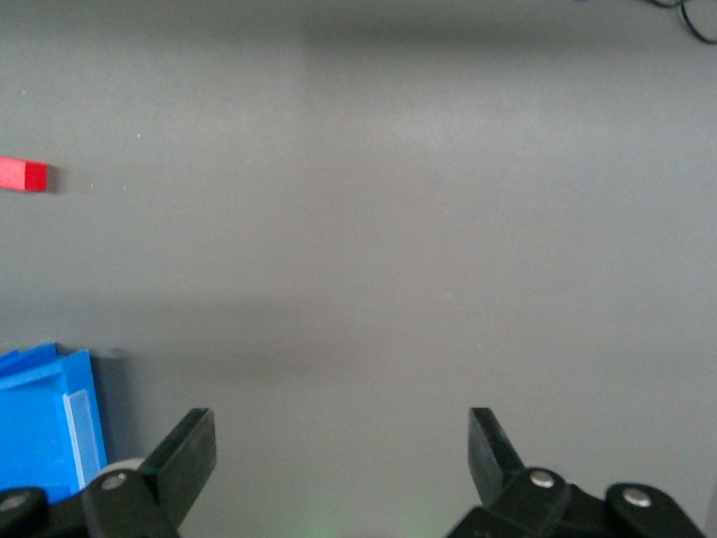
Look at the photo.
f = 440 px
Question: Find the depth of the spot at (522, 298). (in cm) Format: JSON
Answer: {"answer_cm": 59.3}

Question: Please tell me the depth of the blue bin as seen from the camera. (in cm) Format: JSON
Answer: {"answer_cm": 61.2}

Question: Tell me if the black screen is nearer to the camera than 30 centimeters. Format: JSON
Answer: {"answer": null}

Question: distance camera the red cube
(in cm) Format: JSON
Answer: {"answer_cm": 52.8}

